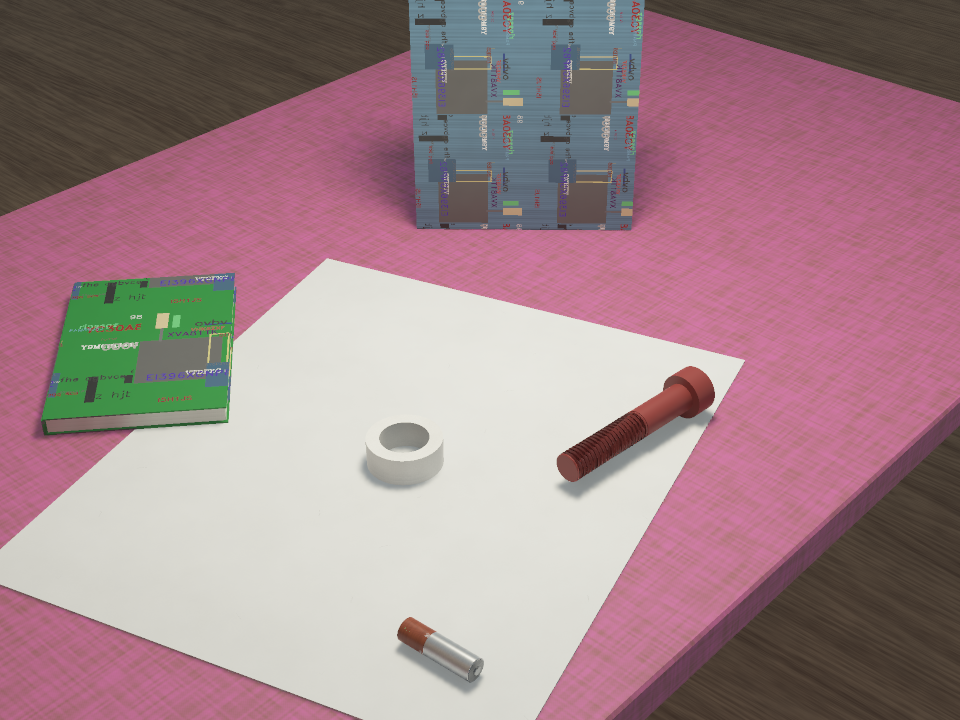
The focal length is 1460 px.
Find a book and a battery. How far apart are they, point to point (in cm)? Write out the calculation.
Book: pixel (143, 355), depth ≈ 101.2 cm
Battery: pixel (440, 649), depth ≈ 77.6 cm
Difference across the image ≈ 26.5 cm
Depth difference = 101.2 - 77.6 = 23.6 cm
Total distance = √(difference across the image² + depth difference²) = √(26.5² + 23.6²) = 35.5 cm
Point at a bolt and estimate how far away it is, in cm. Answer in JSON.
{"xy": [640, 422], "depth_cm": 92.7}
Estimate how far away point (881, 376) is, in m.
1.01
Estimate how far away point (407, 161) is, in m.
1.29
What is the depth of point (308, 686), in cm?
77.2
